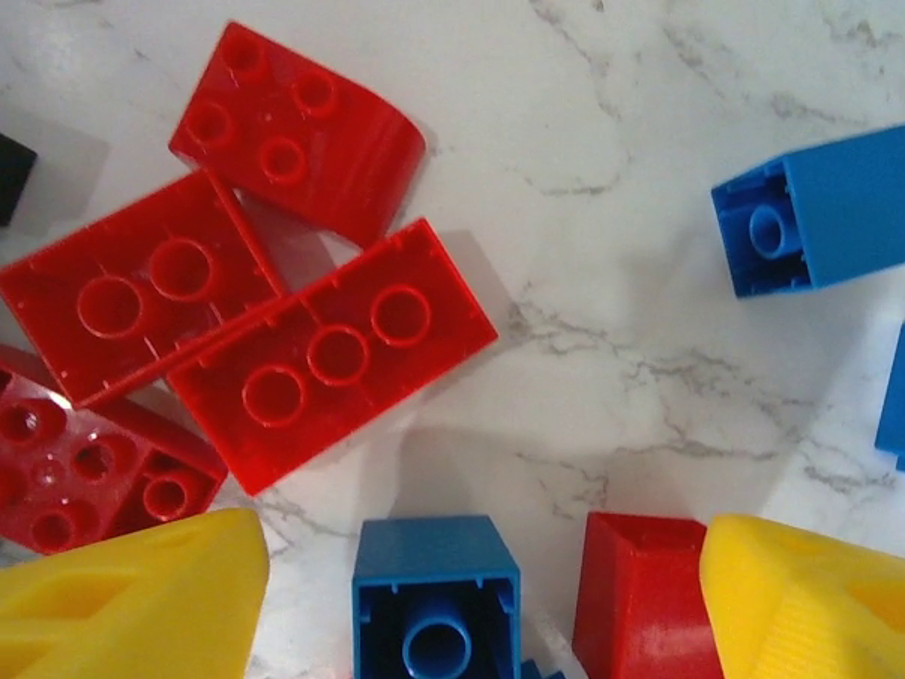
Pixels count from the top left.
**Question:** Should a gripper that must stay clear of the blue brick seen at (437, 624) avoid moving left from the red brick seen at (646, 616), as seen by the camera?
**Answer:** yes

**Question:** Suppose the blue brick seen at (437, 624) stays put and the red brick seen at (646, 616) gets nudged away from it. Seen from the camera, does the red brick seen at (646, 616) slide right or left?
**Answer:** right

